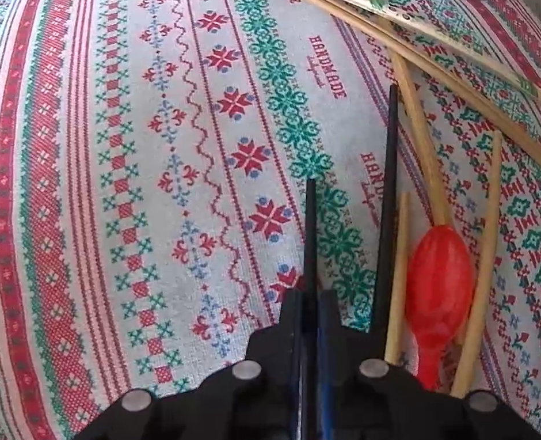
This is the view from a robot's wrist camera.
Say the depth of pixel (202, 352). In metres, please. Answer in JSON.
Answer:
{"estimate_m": 0.123}
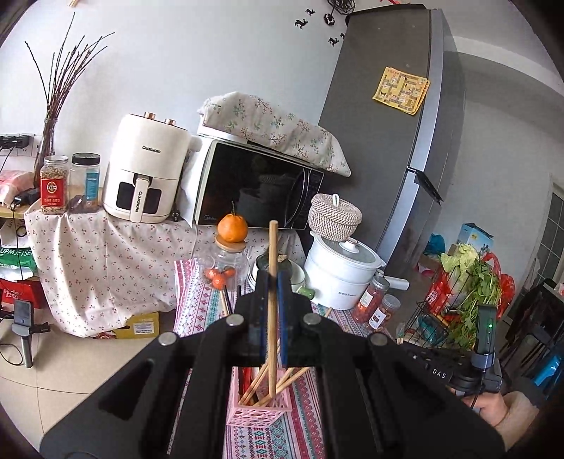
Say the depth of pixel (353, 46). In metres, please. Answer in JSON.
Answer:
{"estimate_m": 0.849}
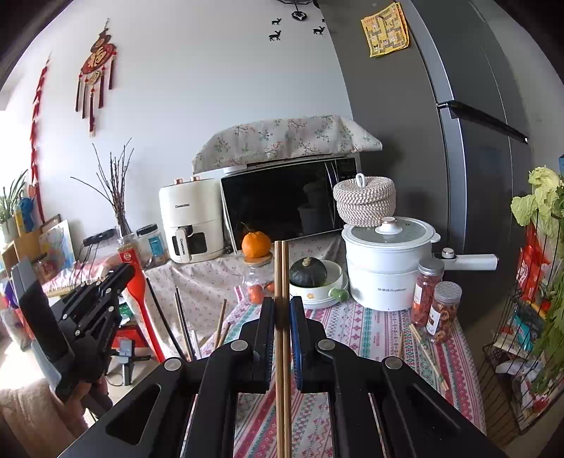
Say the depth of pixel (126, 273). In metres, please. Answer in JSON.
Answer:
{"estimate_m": 0.205}
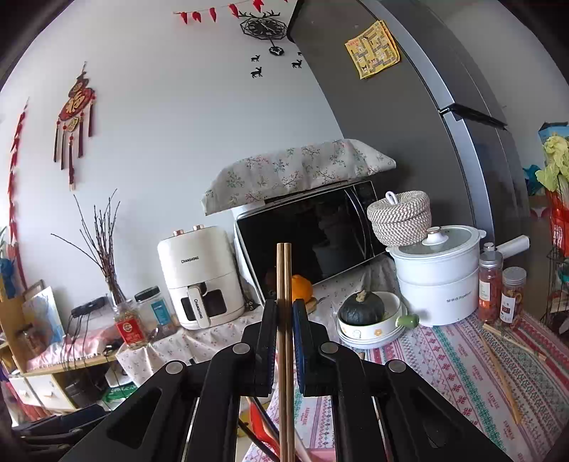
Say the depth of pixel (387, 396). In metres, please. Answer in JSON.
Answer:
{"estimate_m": 0.057}
